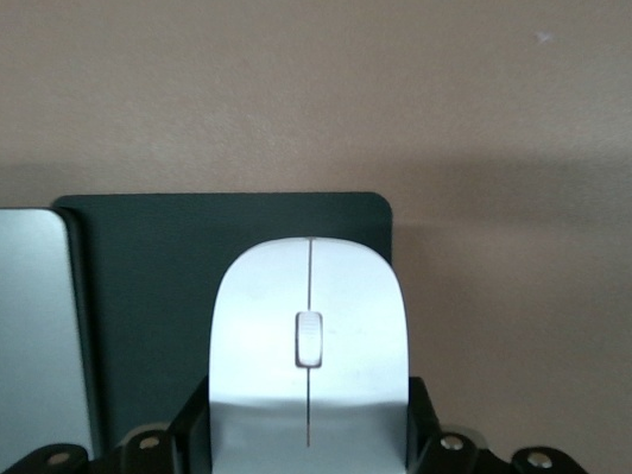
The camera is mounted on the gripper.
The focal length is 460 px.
Operator: Estimate the real-world distance between the black mat at 147,295 and the spot at 582,21.
A. 0.23 m
B. 0.13 m
Robot: A. 0.23 m
Operator: Tell me the distance from the viewpoint to the spot at 582,21.
A. 0.82 m
B. 0.39 m
C. 0.19 m
Robot: C. 0.19 m
Operator: How far is the white mouse at 310,354 from where the picture was taken?
A. 0.08 m
B. 0.13 m
Robot: B. 0.13 m
Operator: Depth estimate for the spot at 16,201, please.
A. 0.10 m
B. 0.15 m
C. 0.23 m
D. 0.33 m
Robot: C. 0.23 m
Operator: Has the black mat at 147,295 got more than 0.5 m of space between it and the camera?
A. No
B. Yes
Robot: A. No
